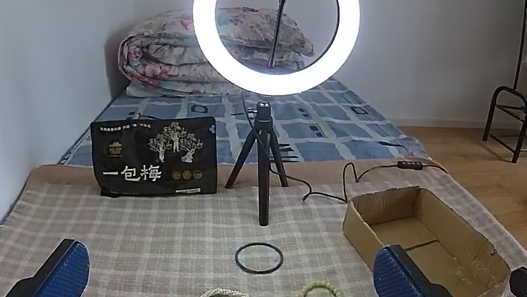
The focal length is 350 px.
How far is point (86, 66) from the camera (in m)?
1.01
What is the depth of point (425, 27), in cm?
168.8
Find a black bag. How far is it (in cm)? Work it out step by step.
Location: (144, 155)
Opposite edges: (93, 158), (216, 155)
Size in the image = sqrt((216 - 93)**2 + (158 - 155)**2) = 123 px
Real size ~ 23.3 cm
Distance = focal length * real size / size in the image = 350 * 23.3 / 123 = 66.3 cm
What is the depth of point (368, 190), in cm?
66.2
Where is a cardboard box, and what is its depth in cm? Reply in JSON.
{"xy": [454, 257], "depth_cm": 45.3}
